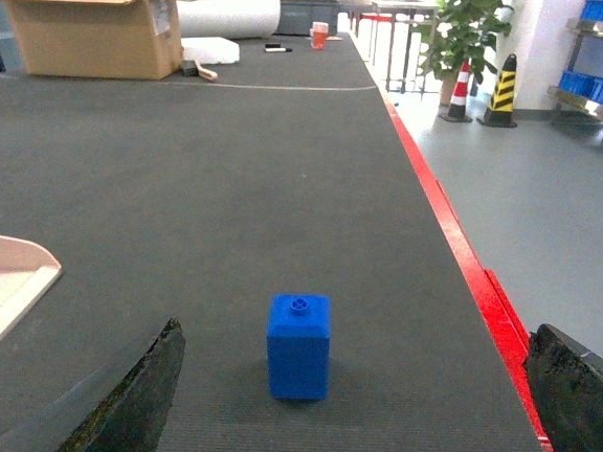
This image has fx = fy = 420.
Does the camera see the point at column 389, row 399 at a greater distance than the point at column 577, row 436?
Yes.
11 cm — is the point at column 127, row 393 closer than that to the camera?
Yes.
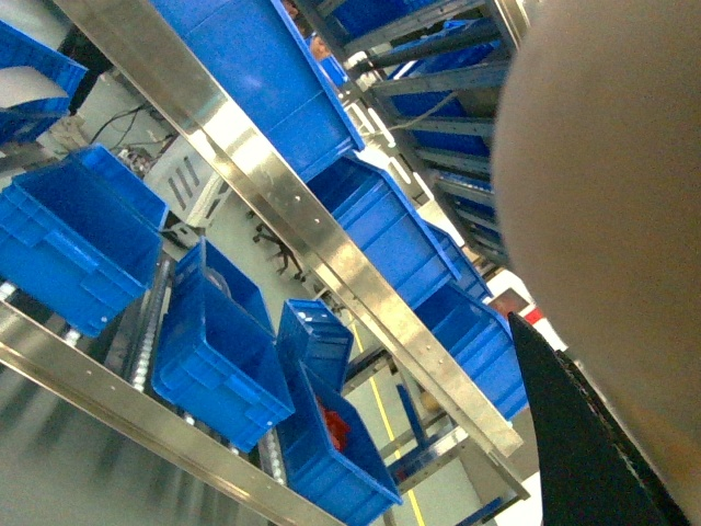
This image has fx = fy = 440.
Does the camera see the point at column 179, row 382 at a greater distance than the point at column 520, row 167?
Yes.
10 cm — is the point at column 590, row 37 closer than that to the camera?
Yes.
